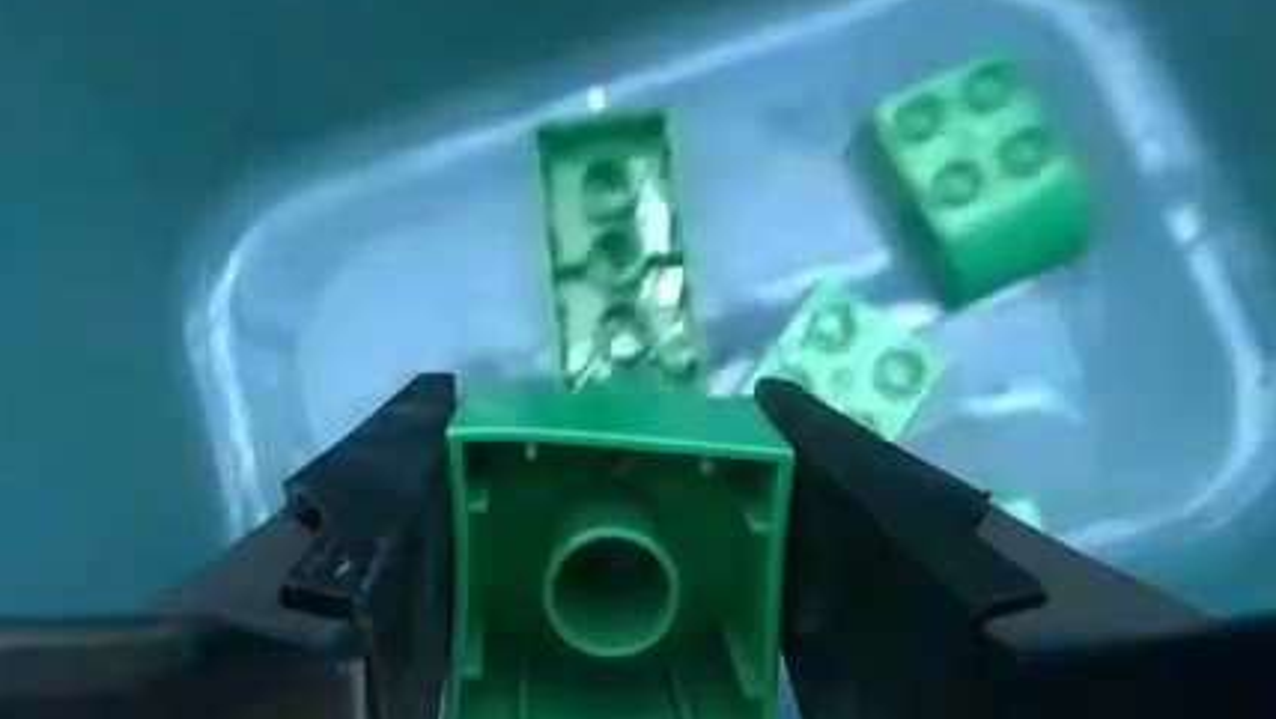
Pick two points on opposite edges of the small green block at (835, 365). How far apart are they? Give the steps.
Actual size ≈ 3.1 cm
Edge pixels: (785, 331), (911, 416)
Size in the image = sqrt((911 - 785)^2 + (416 - 331)^2) = 152 px
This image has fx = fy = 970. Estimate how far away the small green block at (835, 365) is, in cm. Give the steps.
Depth = focal length * actual size / size in the image = 970 * 3.1 / 152 = 19.8 cm
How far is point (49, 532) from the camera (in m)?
0.175
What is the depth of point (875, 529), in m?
0.073
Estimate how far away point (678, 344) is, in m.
0.210
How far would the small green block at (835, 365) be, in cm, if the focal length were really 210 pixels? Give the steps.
Depth = focal length * actual size / size in the image = 210 * 3.1 / 152 = 4.3 cm
